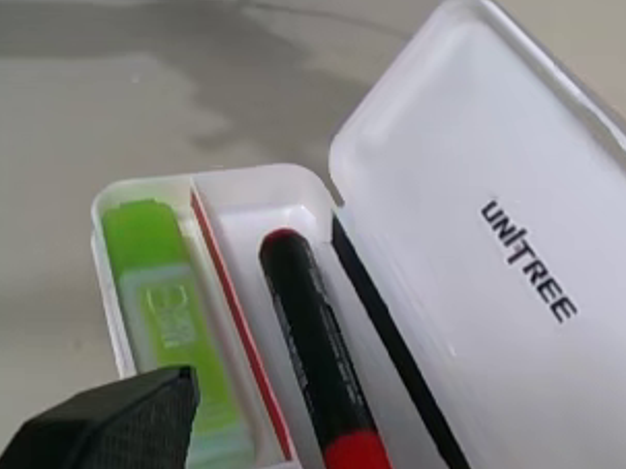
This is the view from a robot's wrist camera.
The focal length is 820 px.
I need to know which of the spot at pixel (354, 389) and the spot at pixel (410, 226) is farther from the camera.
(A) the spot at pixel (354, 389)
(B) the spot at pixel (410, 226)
(B)
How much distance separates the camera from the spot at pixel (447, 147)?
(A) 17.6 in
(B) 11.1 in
(B)
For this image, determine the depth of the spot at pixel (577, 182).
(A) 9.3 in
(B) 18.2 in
(A)
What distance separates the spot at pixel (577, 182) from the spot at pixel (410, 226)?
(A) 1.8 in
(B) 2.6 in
(B)
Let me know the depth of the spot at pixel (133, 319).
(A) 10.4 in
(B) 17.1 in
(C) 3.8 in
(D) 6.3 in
(A)
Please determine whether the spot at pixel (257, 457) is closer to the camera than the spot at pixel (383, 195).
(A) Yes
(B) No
(A)
